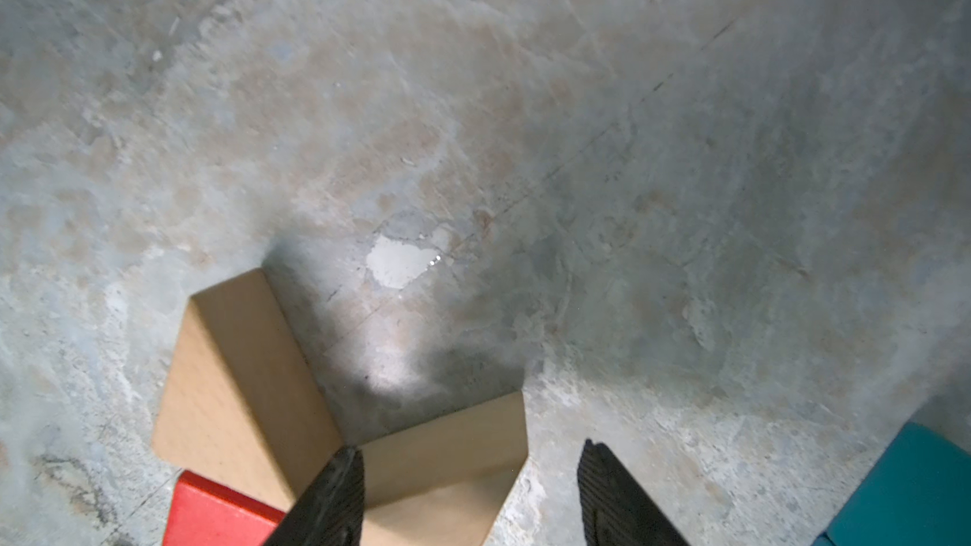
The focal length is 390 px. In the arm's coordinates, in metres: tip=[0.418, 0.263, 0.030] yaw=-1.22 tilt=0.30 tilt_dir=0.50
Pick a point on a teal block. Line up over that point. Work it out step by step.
Teal block: at (918, 529)
Where the gripper would land: (466, 496)
Offset right in the image ≈ 0.118 m
Offset up in the image ≈ -0.012 m
Image right, in the arm's axes = (cos(yaw), sin(yaw)) = (cos(-1.22), sin(-1.22)) = (0.344, -0.939)
Image up, in the arm's axes = (-sin(yaw), cos(yaw)) = (0.939, 0.344)
Move = offset right * image right + offset up * image up = 0.118 * (0.344, -0.939) + (-0.012) * (0.939, 0.344) = (0.029, -0.115) m
Target = tip + move = (0.418, 0.263) + (0.029, -0.115) = (0.447, 0.148) m
Length of the move = sqrt(0.029^2 + (-0.115)^2) = 0.119 m
Lined up before moving (within 0.02 m)? 0.119 >= 0.02, so no
